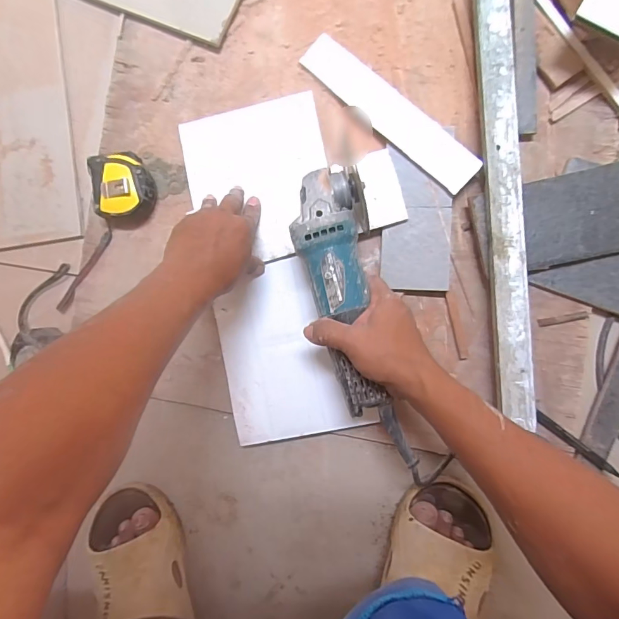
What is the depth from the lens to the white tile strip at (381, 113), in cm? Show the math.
Edges: (310, 46), (469, 180)
True size across the view ≈ 23.7 cm
Size in pixels = √((469 − 310)² + (180 − 46)²) = 208 px
Focal length ≈ 420 px
Depth = focal length × true size ÷ size in pixels = 420 × 23.7 ÷ 208 = 47.9 cm
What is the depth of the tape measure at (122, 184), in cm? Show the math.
Edges: (122, 151), (122, 225)
True size across the view ≈ 9.0 cm
Size in pixels = 225 − 151 = 74 px
Depth = focal length × true size ÷ size in pixels = 420 × 9.0 ÷ 74 = 51.1 cm
